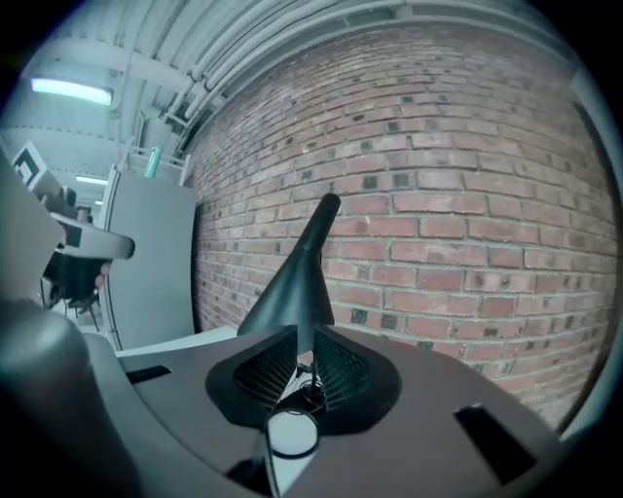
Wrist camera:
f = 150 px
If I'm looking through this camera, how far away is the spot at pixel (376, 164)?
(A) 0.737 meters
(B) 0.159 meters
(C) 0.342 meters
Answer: (C)
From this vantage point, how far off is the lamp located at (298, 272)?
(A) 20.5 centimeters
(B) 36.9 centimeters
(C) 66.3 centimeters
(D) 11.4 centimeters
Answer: (A)
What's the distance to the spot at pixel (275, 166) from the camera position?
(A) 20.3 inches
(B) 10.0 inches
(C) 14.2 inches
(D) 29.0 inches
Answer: (A)
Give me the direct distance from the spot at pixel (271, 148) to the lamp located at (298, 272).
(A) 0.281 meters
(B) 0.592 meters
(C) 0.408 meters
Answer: (B)
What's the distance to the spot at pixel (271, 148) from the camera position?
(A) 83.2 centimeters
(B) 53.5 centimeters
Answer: (B)
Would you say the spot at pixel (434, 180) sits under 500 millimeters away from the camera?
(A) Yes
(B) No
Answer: (A)
